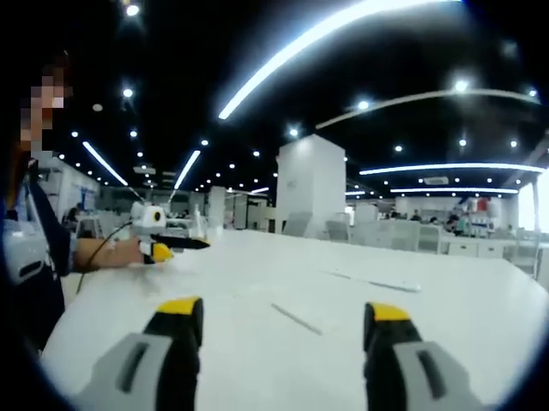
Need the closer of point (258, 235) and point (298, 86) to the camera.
point (258, 235)
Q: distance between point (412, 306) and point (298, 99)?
2.87 m
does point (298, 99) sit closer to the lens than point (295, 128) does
yes
